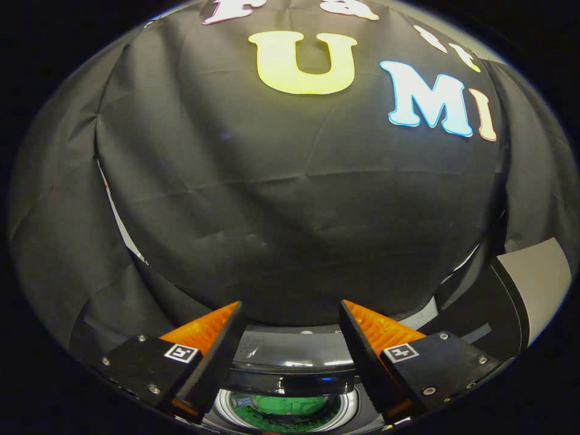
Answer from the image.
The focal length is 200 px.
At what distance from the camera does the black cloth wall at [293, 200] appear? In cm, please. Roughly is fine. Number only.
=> 56
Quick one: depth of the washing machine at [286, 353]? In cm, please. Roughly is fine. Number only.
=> 24
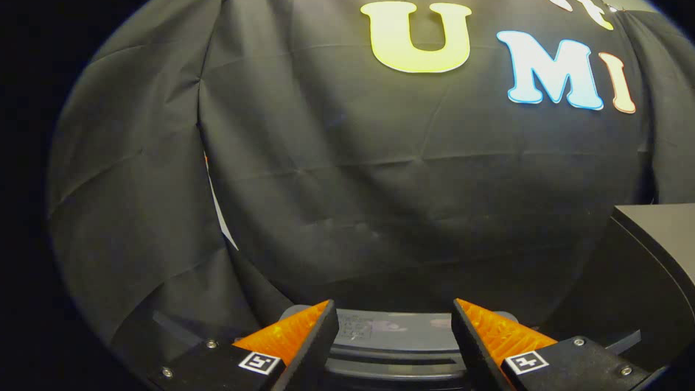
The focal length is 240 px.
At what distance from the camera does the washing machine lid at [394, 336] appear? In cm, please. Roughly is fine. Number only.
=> 27
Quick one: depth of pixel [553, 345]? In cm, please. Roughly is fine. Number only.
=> 5
